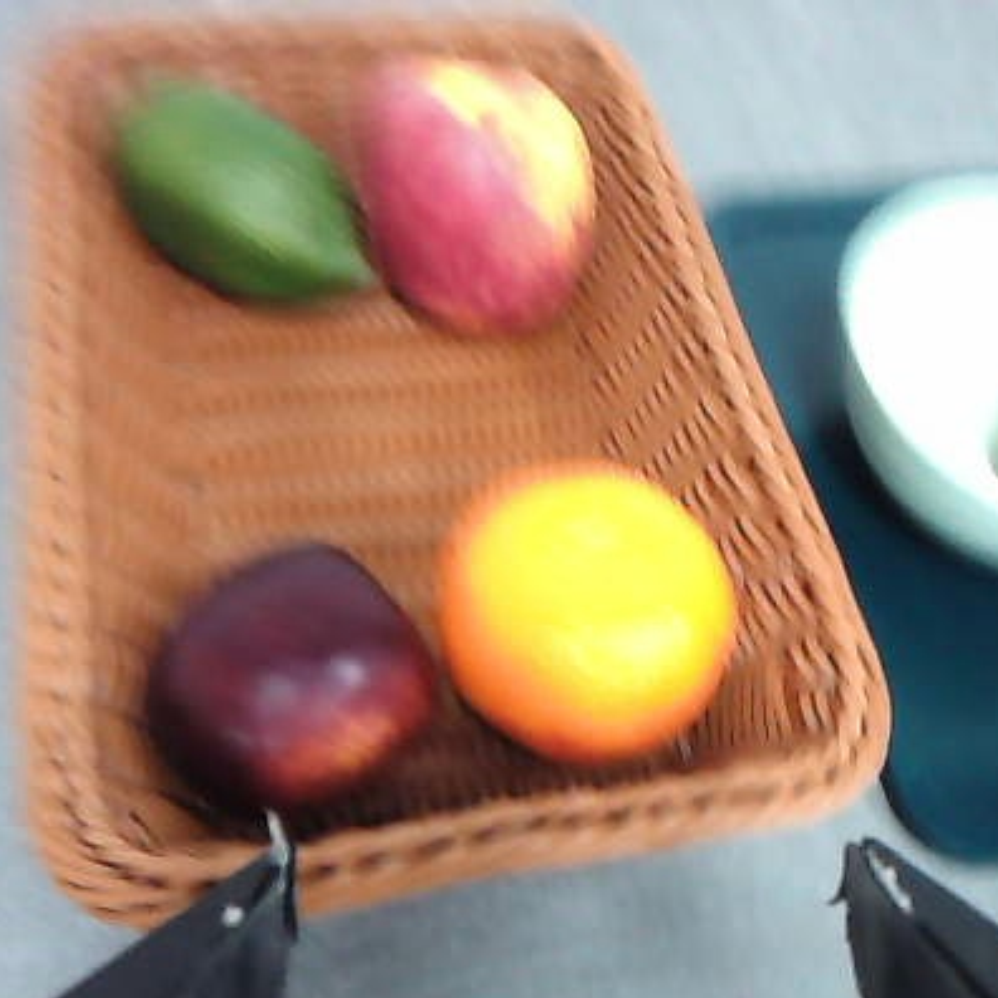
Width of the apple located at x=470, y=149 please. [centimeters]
7.2 cm.
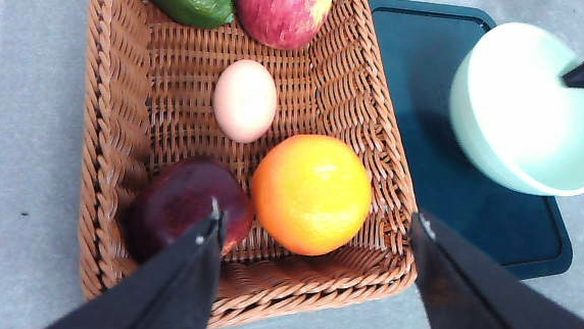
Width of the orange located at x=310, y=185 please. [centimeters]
7.4 cm.
